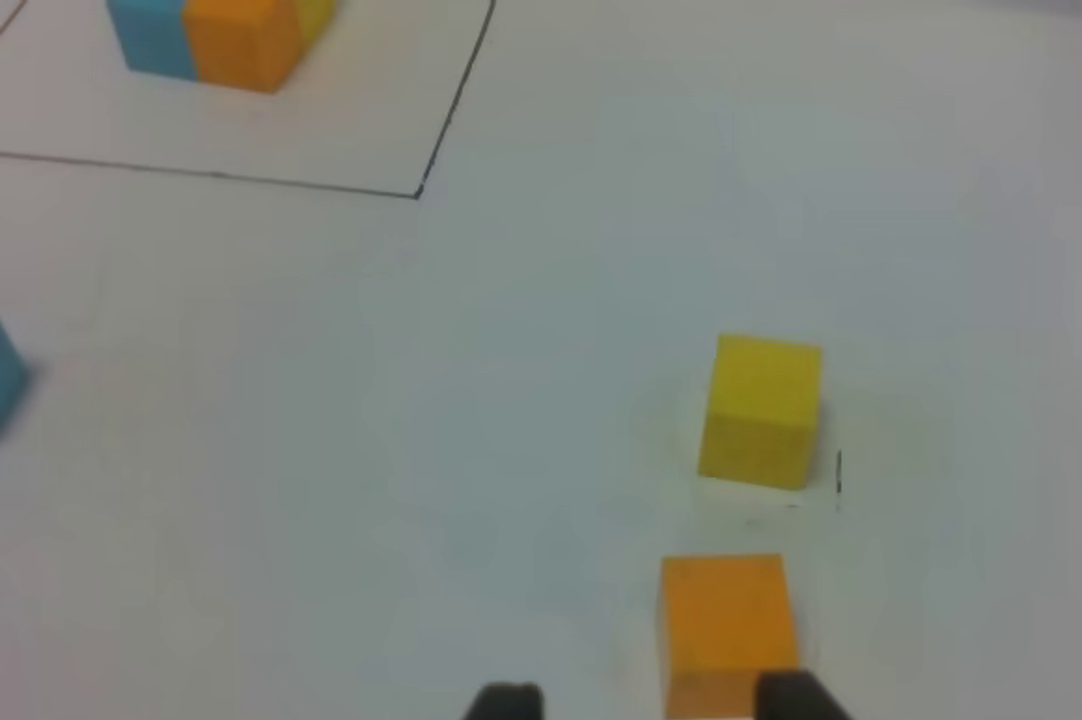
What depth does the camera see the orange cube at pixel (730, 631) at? about 0.360 m
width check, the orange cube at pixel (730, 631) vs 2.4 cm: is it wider yes
